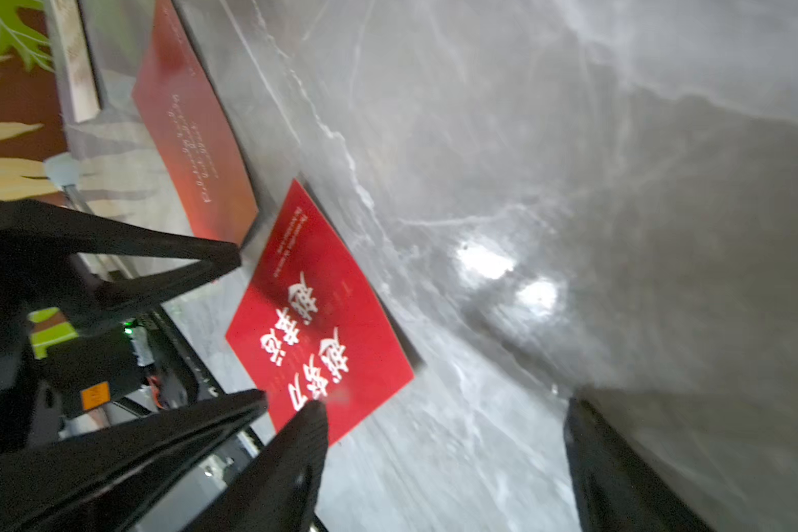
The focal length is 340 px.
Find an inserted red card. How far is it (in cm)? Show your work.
Pixel: (176, 100)
Edges: (150, 42), (240, 244)
Size in pixels = sqrt((240 - 150)**2 + (244 - 42)**2) = 221 px
Physical size ~ 13.8 cm
Distance = focal length * physical size / size in pixels = 340 * 13.8 / 221 = 21.2 cm
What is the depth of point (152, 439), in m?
0.108
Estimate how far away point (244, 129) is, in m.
0.174
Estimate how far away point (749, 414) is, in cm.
7.4
